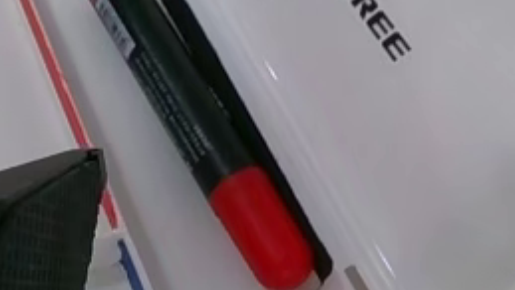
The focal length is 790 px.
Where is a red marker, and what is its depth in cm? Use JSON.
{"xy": [245, 201], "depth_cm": 20.4}
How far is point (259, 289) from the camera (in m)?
0.205
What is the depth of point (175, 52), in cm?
23.1
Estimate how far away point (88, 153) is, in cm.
10.0
